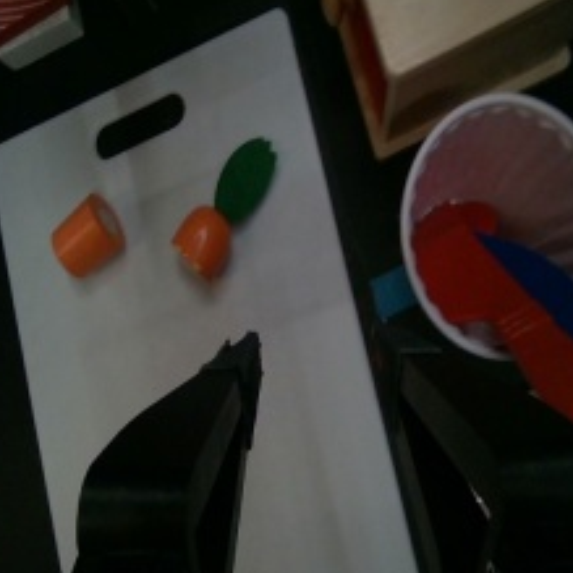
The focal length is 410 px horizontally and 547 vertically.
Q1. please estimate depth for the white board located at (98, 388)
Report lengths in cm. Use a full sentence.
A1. From the lens, the white board located at (98, 388) is about 35 centimetres away.

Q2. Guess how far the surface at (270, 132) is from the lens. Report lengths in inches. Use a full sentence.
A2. The distance between the lens and the surface at (270, 132) is 14 inches.

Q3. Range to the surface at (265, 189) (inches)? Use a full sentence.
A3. In camera coordinates, the surface at (265, 189) has a depth of 14 inches.

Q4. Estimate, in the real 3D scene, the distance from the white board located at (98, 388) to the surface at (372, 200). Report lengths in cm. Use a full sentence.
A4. Taking depth into account, the white board located at (98, 388) and the surface at (372, 200) are 26 centimetres apart.

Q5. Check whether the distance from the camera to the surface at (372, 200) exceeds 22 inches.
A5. no

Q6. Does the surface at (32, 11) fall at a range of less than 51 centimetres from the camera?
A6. yes

